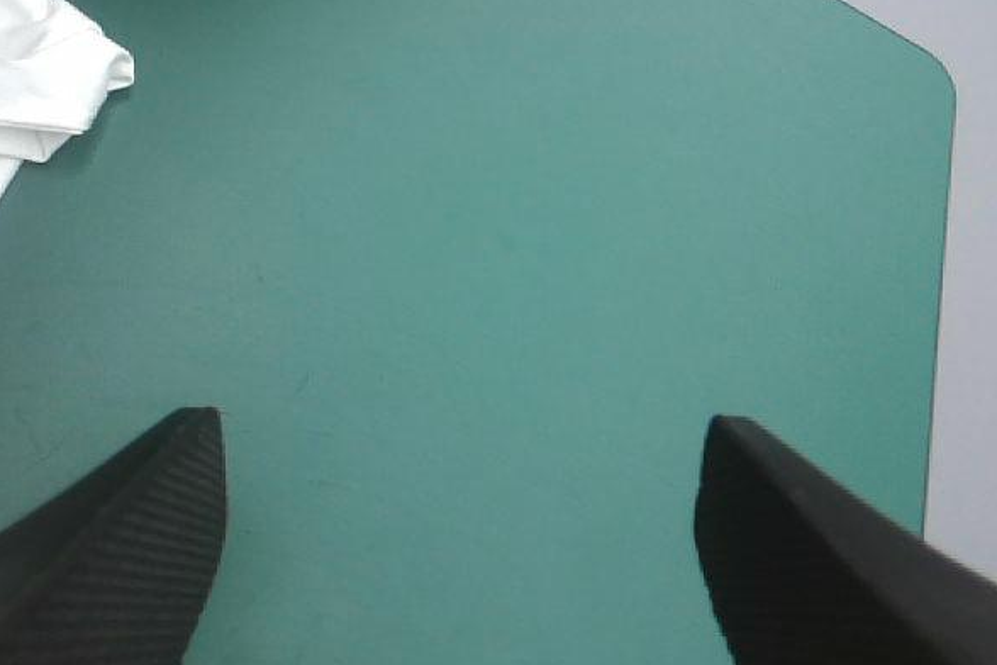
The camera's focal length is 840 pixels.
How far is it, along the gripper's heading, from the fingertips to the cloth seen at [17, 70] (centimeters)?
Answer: 25.8 centimeters ahead.
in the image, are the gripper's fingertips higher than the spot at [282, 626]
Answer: Yes.
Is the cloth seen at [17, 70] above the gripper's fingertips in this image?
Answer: Yes.
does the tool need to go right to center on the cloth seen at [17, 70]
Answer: no
